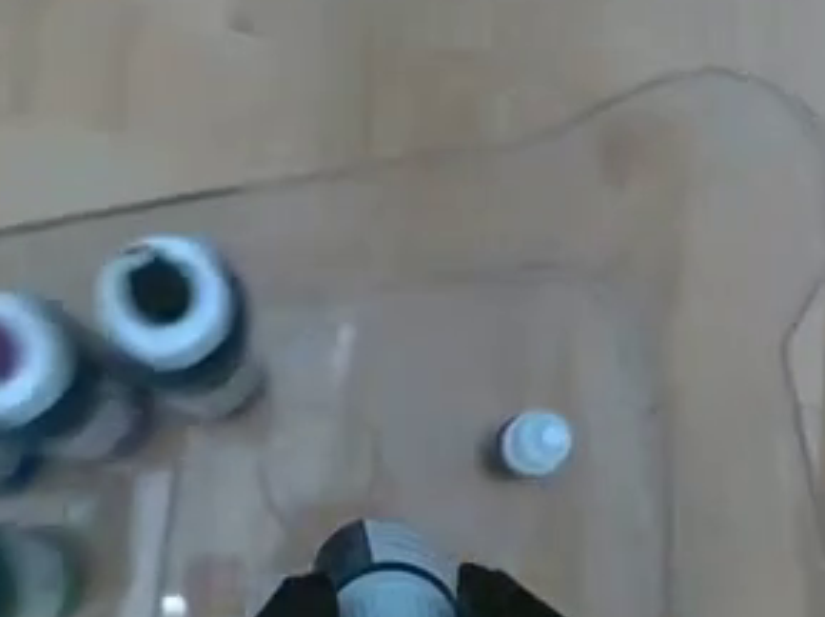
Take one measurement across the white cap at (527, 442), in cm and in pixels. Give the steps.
Physical size ~ 2.0 cm
Endpoints: (500, 442), (572, 442)
Size in pixels = 572 - 500 = 72 px
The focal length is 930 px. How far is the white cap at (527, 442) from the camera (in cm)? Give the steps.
Depth = focal length * physical size / size in pixels = 930 * 2.0 / 72 = 25.8 cm
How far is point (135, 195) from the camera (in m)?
0.305
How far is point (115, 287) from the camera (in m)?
0.201
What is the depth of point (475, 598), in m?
0.095
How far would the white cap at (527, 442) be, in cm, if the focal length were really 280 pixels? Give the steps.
Depth = focal length * physical size / size in pixels = 280 * 2.0 / 72 = 7.8 cm
